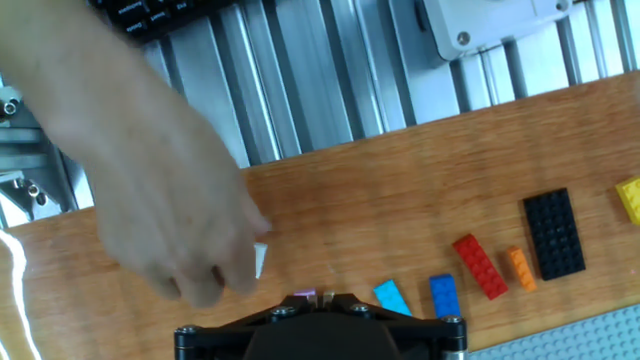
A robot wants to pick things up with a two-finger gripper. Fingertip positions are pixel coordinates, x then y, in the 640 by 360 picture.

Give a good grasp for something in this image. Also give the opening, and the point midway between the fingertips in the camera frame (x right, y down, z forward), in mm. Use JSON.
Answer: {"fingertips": [[502, 226], [535, 308]], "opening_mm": 67, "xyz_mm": [144, 60, 336]}

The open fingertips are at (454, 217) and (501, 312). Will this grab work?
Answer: Yes

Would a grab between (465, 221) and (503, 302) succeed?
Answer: Yes

